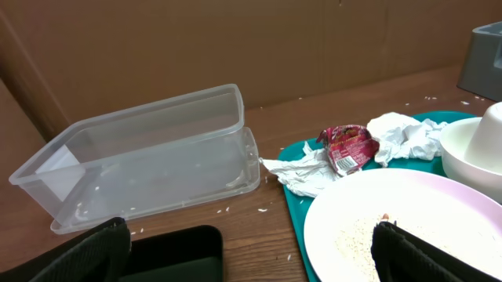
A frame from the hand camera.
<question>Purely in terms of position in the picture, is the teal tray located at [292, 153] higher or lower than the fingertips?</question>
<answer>higher</answer>
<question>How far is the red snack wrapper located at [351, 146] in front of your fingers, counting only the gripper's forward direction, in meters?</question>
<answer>roughly 0.231 m</answer>
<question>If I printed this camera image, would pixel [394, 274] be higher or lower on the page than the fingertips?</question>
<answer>lower</answer>
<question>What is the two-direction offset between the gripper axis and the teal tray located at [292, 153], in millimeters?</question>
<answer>right: 63 mm, down: 121 mm</answer>
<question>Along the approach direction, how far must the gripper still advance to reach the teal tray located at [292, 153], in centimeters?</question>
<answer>roughly 28.1 cm</answer>
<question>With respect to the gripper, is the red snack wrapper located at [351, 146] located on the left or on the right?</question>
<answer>right</answer>
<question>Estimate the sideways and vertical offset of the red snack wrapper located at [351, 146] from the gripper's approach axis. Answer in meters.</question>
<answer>right: 0.132 m, down: 0.082 m</answer>
